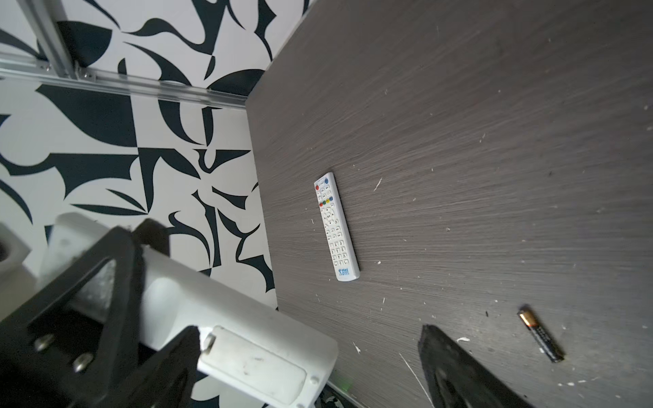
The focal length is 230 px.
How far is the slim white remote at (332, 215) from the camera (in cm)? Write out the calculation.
Real size ≈ 18.2 cm
Endpoints: (322, 177), (349, 280)
Size in the image = sqrt((349 - 322)^2 + (280 - 177)^2) = 106 px
Depth = focal length * real size / size in the image = 230 * 18.2 / 106 = 39.5 cm
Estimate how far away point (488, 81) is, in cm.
23.3
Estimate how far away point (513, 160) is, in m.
0.224
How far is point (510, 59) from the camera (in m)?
0.218
